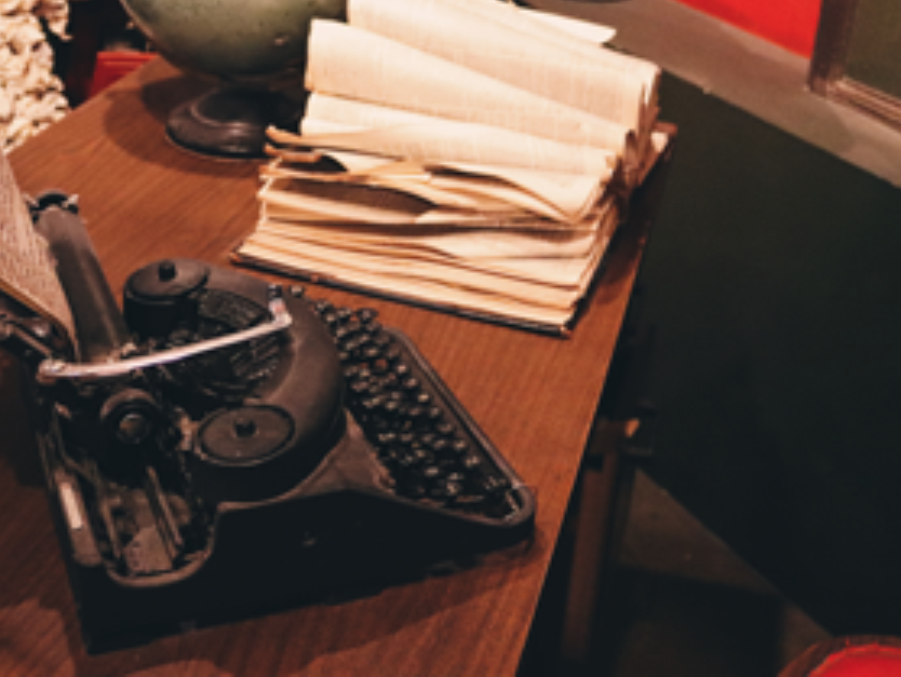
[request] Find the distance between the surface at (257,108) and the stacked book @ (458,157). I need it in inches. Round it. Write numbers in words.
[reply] Twelve inches
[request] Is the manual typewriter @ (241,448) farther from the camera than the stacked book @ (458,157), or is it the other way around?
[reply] The stacked book
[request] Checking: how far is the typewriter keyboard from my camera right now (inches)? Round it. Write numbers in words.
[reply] Forty-one inches
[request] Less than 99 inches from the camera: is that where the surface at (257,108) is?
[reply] Yes
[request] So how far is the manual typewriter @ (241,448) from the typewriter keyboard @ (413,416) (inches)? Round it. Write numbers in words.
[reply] Six inches
